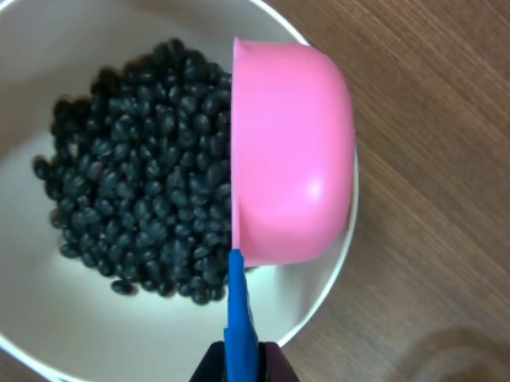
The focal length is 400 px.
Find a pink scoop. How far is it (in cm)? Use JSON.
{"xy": [293, 125], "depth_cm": 11.7}
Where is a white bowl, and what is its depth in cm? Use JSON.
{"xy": [123, 344], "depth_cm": 18.6}
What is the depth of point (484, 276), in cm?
27.3
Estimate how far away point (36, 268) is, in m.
0.192
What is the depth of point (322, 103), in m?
0.119
